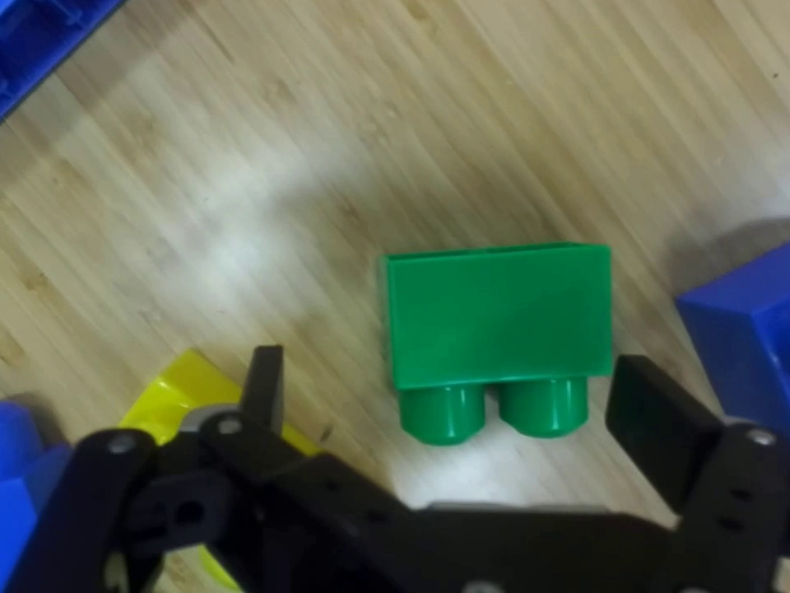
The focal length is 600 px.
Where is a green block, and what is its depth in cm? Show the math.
Location: (497, 311)
Endpoints: (390, 352), (611, 335)
Size in pixels = √((611 − 390)² + (352 − 335)²) = 222 px
Real size ≈ 6.0 cm
Depth = focal length × real size / size in pixels = 600 × 6.0 / 222 = 16.2 cm
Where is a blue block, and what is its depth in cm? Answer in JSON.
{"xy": [775, 319], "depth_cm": 16.5}
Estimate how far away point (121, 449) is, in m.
0.104
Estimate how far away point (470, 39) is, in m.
0.196
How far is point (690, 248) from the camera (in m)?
0.205
